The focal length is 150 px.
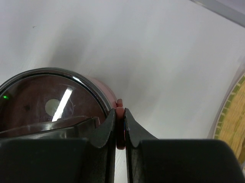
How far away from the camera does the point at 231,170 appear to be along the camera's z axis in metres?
0.03

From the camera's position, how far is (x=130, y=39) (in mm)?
327

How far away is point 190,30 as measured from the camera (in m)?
0.33

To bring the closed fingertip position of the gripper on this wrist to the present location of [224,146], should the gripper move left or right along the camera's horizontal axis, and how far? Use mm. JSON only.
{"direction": "right", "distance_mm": 25}

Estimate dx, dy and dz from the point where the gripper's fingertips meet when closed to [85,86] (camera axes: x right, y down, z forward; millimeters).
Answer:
(-37, -26, 10)

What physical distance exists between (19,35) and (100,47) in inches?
7.17

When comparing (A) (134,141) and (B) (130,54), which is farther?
(B) (130,54)

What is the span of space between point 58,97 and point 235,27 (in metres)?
0.39

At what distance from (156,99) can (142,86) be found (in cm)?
4.4

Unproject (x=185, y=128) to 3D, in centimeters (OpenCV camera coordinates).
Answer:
(14.2, 8.2, 33.0)

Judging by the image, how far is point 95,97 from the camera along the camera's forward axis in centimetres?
15.8

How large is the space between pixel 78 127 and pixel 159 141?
0.14m

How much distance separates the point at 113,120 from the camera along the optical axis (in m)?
0.11

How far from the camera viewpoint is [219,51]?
0.33m

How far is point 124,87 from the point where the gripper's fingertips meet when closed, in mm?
183

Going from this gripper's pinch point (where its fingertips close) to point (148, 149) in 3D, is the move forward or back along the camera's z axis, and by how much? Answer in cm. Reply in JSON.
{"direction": "back", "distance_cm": 11.6}

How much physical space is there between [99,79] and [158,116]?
0.504 ft

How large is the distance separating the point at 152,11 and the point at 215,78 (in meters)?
0.20

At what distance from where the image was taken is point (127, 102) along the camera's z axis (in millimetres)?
330

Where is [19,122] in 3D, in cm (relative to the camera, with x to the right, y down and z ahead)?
(-12.5, 3.7, 18.2)

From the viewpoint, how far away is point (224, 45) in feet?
1.07

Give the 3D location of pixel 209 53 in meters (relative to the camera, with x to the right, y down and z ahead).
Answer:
(0.194, -0.085, 0.326)

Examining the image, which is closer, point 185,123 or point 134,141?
point 134,141

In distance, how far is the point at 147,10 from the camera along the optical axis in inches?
12.81
